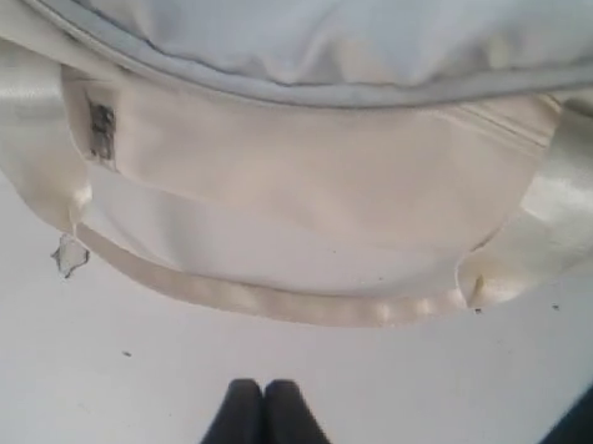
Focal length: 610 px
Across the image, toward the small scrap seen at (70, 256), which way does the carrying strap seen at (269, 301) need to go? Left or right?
Left
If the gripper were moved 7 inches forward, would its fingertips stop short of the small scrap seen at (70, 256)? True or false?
True
